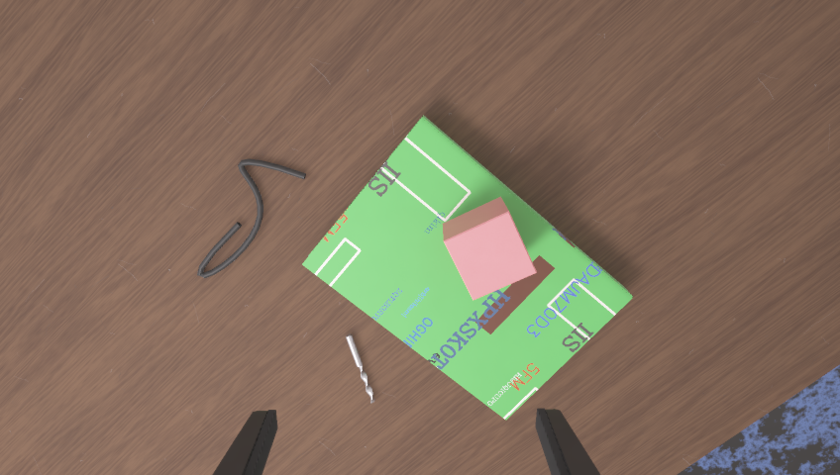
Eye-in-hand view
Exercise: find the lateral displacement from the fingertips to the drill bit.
Left 37 millimeters.
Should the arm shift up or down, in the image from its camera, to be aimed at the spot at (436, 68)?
Up.
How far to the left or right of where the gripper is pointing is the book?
Right 15 millimeters.
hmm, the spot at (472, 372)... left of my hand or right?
Right.
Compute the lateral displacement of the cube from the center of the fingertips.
Right 47 millimeters.
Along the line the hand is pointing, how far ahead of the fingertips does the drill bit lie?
About 221 millimeters.
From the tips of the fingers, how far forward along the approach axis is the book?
About 209 millimeters.
